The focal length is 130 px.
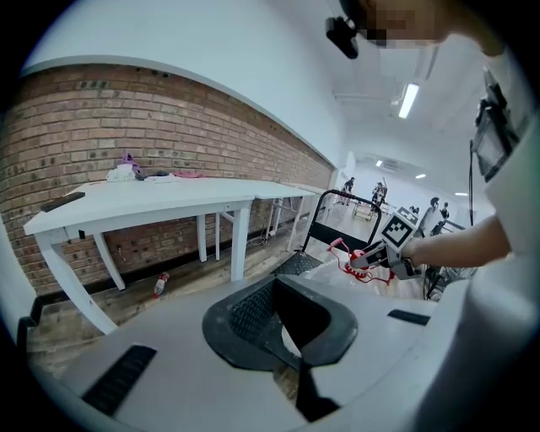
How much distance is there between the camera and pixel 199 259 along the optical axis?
3.523 ft

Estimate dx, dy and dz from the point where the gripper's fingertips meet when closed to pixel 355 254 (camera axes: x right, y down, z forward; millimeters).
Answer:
(227, 58, 206)

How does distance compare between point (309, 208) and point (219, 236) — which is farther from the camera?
point (309, 208)

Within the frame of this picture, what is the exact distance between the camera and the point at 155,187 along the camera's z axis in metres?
0.400

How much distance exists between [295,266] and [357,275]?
0.760 metres

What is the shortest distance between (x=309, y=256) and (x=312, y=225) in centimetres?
31.9

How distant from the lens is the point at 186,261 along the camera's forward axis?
97.2cm

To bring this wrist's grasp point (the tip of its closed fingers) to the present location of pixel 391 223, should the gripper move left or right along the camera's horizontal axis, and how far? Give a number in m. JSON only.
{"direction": "right", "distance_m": 0.249}

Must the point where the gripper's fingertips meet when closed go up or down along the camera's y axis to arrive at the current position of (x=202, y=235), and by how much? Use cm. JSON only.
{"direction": "down", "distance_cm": 11.9}

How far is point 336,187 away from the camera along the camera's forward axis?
384.7 cm

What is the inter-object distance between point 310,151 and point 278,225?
4.752ft

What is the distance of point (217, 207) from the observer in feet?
1.519

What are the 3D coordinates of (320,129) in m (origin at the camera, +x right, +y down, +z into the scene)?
(0.798, -1.446, 1.836)

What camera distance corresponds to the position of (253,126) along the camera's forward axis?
106.4cm

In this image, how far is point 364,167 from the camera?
4.521m

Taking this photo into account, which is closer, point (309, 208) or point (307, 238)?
point (307, 238)

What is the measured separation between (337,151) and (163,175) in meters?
3.578

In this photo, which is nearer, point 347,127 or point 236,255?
point 236,255

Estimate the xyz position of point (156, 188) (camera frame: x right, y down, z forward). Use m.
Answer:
(-0.458, -0.105, 0.393)

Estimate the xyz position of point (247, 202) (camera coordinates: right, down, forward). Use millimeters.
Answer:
(-113, -59, 565)

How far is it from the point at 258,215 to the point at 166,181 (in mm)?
1139

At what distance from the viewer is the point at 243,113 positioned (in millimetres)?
926

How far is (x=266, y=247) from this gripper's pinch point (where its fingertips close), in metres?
1.427

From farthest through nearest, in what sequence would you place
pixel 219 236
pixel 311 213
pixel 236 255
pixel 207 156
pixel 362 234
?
pixel 362 234 > pixel 311 213 > pixel 219 236 > pixel 207 156 > pixel 236 255

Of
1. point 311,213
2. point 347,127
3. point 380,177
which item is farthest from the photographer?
point 380,177

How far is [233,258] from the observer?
0.668 m

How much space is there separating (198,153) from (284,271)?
1.098 meters
